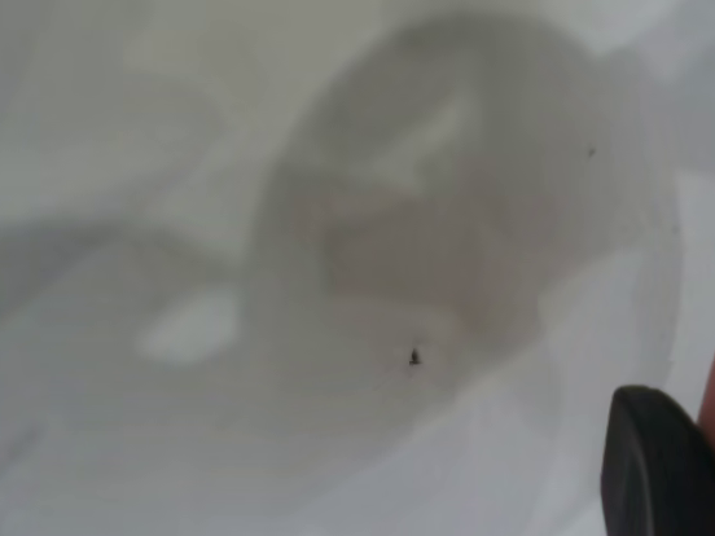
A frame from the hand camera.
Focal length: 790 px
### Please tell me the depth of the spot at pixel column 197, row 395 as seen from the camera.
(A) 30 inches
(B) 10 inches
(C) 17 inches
(B) 10 inches

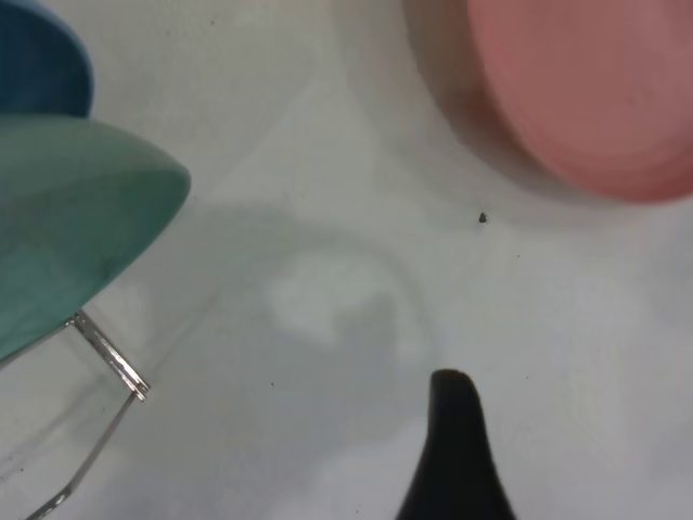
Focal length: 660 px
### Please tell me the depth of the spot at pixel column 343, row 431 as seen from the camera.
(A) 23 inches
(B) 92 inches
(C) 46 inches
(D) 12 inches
(D) 12 inches

